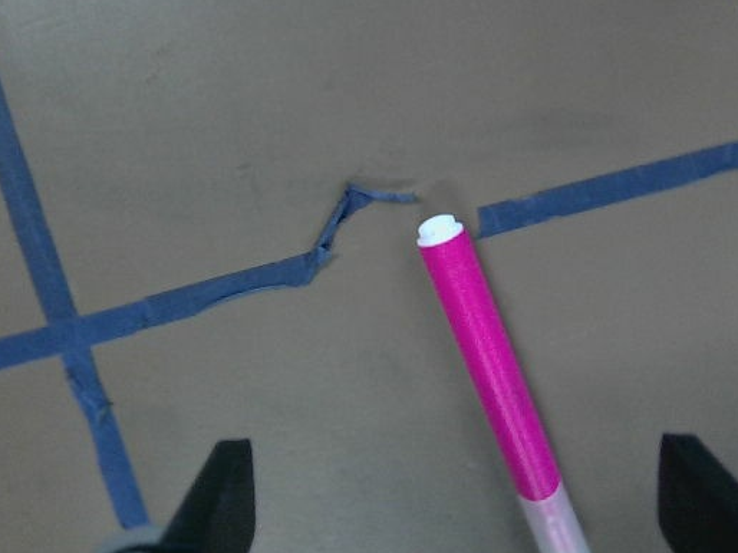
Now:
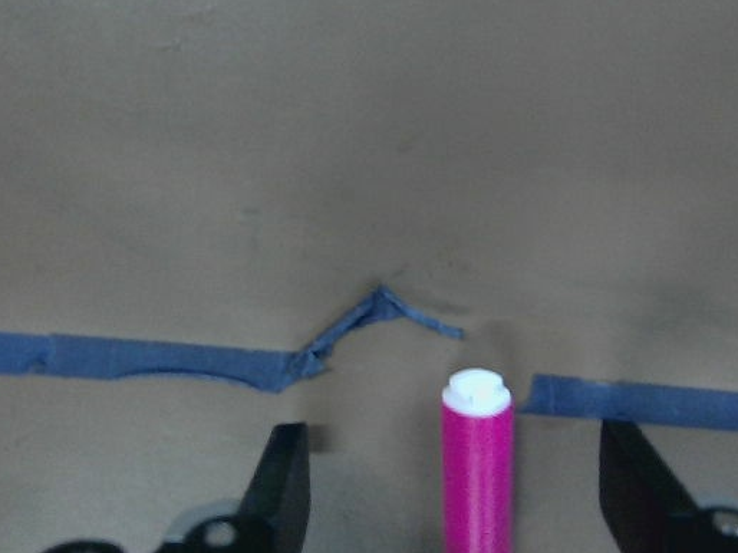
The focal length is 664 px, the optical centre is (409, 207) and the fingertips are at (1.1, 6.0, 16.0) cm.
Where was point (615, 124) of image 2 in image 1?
[462, 18]
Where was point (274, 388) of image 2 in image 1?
[305, 281]
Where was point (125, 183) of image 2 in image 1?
[155, 178]
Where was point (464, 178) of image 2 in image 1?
[375, 92]
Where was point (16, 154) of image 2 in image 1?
[77, 185]
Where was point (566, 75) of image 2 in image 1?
out of view
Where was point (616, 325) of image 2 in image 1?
[521, 153]
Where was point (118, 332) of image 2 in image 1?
[187, 280]
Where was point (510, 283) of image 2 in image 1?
[435, 152]
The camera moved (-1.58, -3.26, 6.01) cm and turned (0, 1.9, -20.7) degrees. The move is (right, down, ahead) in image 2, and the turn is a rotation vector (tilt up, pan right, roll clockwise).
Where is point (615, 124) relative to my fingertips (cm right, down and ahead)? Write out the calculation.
Match in image 1: (462, 18)
Lens distortion: small
With the camera's turn undone = (462, 18) rotated by (0, -1.9, 20.7) degrees = (503, 46)
Shift in x = 503 − 615 = -112 px
Pixels from centre = 503 − 409 = 94 px
Depth = (focal length × move right − pixels from centre × move ahead) ÷ shift = (664 × (-1.58) − 94 × 6.01) ÷ (-112) = (-1049.12 − 564.94) ÷ (-112) = -1614.06 ÷ (-112) = 14.4 cm
Right of the camera = (x − centre x) × depth ÷ focal length = (615 − 409) × 14.4 ÷ 664 = 4.5 cm
Down from the camera = (y − centre y) × depth ÷ focal length = (124 − 207) × 14.4 ÷ 664 = -1.8 cm
Offset = (right, down, depth) − fingertips = (4.5, -1.8, 14.4) − (1.1, 6.0, 16.0) = (3.4, -7.8, -1.6) cm
Would the fingertips close on that exact spot? no
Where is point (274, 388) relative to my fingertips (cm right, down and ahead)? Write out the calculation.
Match in image 1: (305, 281)
Lens distortion: small
With the camera's turn undone = (305, 281) rotated by (0, -1.9, 20.7) degrees = (263, 236)
Shift in y = 236 − 388 = -152 px
Pixels from centre = 236 − 207 = 29 px
Depth = (focal length × move down − pixels from centre × move ahead) ÷ shift = (664 × (-3.26) − 29 × 6.01) ÷ (-152) = (-2164.64 − 174.29) ÷ (-152) = -2338.93 ÷ (-152) = 15.4 cm
Right of the camera = (x − centre x) × depth ÷ focal length = (274 − 409) × 15.4 ÷ 664 = -3.1 cm
Down from the camera = (y − centre y) × depth ÷ focal length = (388 − 207) × 15.4 ÷ 664 = 4.2 cm
Offset = (right, down, depth) − fingertips = (-3.1, 4.2, 15.4) − (1.1, 6.0, 16.0) = (-4.2, -1.8, -0.6) cm
Would the fingertips close on that exact spot? no
